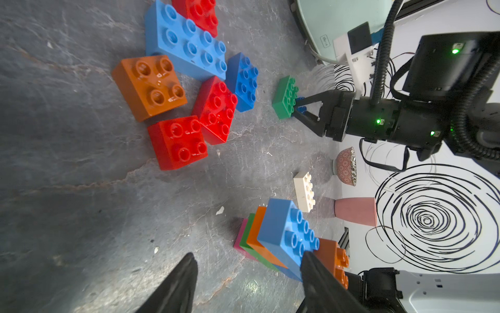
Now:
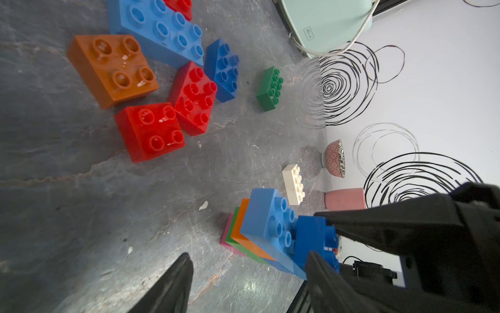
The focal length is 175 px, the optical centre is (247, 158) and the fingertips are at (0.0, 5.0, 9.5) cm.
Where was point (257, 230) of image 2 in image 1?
[274, 239]
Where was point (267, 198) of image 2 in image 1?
[284, 209]
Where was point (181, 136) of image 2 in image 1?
[205, 147]
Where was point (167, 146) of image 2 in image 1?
[193, 157]
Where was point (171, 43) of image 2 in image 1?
[198, 60]
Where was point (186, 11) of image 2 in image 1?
[212, 29]
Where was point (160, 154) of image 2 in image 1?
[186, 164]
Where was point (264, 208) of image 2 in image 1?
[281, 218]
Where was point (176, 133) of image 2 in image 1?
[201, 144]
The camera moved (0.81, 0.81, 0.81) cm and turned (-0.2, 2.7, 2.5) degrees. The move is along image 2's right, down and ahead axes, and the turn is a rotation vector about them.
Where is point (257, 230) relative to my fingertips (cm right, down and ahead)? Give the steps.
In image 1: (274, 239)
Lens distortion: small
Without the rotation = (274, 239) rotated by (0.2, -2.7, -2.5) degrees = (269, 237)
Disparity in x = 269 - 257 = 12 px
Pixels from centre = 269 - 247 = 22 px
Depth = (focal length * move right - pixels from centre * move ahead) / disparity = (175 * 0.81 - 22 * 0.81) / 12 = (141.75 - 17.82) / 12 = 123.93 / 12 = 10.3 cm
Right of the camera: about 0.6 cm
Down from the camera: about 4.0 cm
From the fingertips = (right, down, depth) - fingertips = (0.6, 4.0, 10.3) - (0.0, 5.0, 9.5) = (0.6, -1.0, 0.8) cm
Between the fingers? maybe
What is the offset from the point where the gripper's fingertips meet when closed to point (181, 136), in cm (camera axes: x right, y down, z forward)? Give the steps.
In image 1: (205, 147)
Lens distortion: small
Without the rotation = (205, 147) rotated by (0.2, -2.7, -2.5) degrees = (196, 148)
Disparity in x = 196 - 181 = 15 px
Pixels from centre = 196 - 247 = -51 px
Depth = (focal length * move right - pixels from centre * move ahead) / disparity = (175 * 0.81 - (-51) * 0.81) / 15 = (141.75 - (-41.31)) / 15 = 183.06 / 15 = 12.2 cm
Right of the camera = (x - centre x) * depth / focal length = (181 - 247) * 12.2 / 175 = -4.6 cm
Down from the camera = (y - centre y) * depth / focal length = (136 - 158) * 12.2 / 175 = -1.5 cm
From the fingertips = (right, down, depth) - fingertips = (-4.6, -1.5, 12.2) - (0.0, 5.0, 9.5) = (-4.6, -6.5, 2.7) cm
Between the fingers? no
